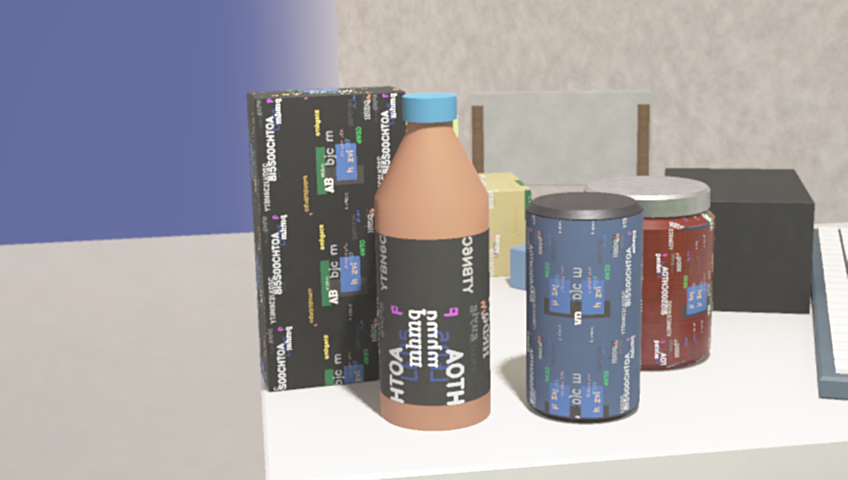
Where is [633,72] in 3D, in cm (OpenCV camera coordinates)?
(79.3, -63.4, 457.6)

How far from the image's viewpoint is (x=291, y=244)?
72.7cm

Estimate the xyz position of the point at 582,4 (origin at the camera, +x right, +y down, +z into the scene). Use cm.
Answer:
(62.1, -92.2, 473.5)

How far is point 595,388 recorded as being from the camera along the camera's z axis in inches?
26.45

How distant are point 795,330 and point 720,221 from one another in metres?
0.095

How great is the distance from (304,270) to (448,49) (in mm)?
4788

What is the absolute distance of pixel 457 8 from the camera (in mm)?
5344

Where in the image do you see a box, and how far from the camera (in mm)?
(319, 229), 729 mm

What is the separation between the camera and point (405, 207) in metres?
0.649

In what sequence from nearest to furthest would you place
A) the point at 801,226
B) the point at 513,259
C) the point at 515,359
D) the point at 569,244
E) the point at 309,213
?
the point at 569,244 < the point at 309,213 < the point at 515,359 < the point at 801,226 < the point at 513,259

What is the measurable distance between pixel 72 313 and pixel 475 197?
3755mm

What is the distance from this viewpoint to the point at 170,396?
332.9cm

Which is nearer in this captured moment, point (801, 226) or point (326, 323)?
point (326, 323)

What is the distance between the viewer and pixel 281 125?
2.332 ft

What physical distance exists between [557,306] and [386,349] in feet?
0.323

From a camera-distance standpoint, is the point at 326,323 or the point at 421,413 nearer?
the point at 421,413

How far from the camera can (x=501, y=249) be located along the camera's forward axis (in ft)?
3.312

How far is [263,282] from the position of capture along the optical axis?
2.386 feet
